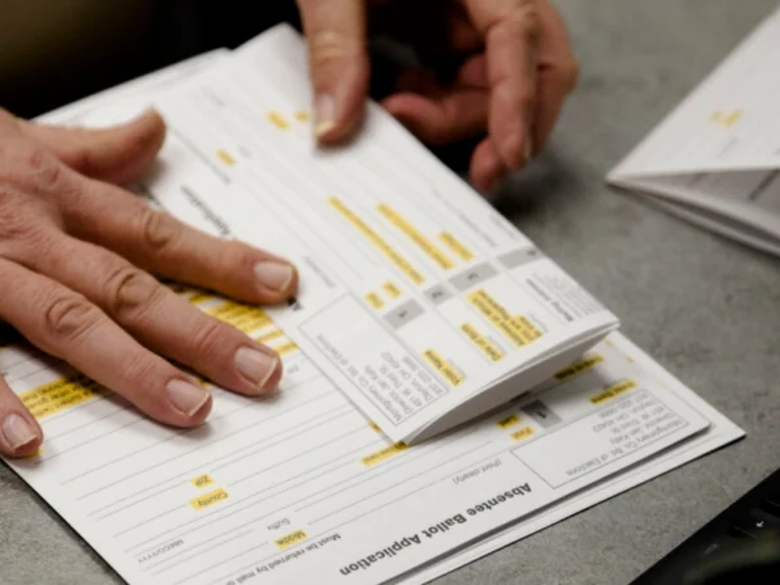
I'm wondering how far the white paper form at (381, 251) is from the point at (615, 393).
11.2 cm
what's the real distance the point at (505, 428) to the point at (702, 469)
7.7 cm
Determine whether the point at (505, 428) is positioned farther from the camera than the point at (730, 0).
No
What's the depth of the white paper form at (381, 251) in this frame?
70.8 cm
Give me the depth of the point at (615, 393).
67.6 cm
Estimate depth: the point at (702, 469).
65.8 cm
